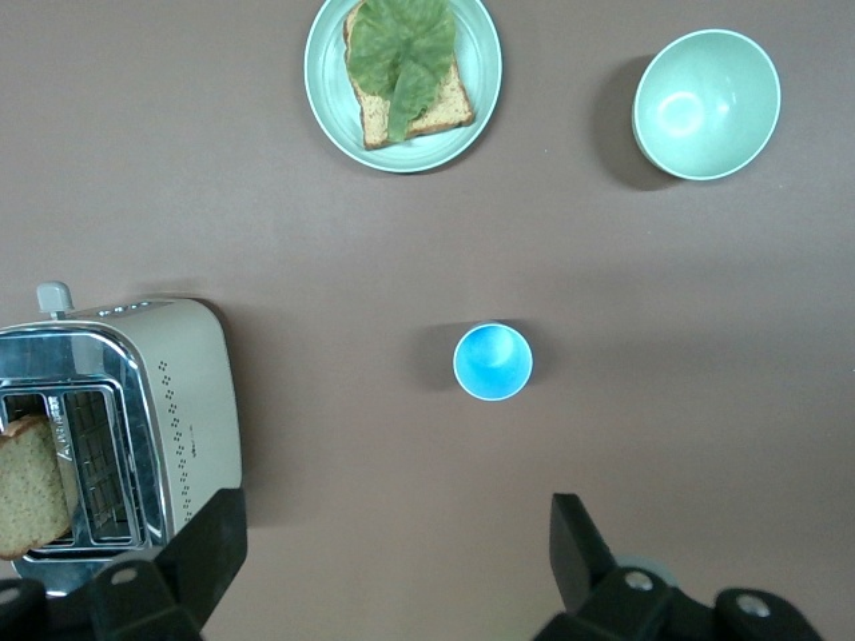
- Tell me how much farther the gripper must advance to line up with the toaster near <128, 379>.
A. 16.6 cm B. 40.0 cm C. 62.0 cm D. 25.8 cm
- D
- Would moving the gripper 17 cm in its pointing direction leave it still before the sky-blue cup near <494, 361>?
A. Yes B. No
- A
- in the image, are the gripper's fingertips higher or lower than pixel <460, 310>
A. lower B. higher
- A
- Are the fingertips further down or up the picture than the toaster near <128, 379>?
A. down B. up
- A
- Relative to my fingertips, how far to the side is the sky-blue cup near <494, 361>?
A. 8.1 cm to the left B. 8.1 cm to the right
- B
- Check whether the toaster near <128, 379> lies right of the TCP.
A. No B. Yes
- A
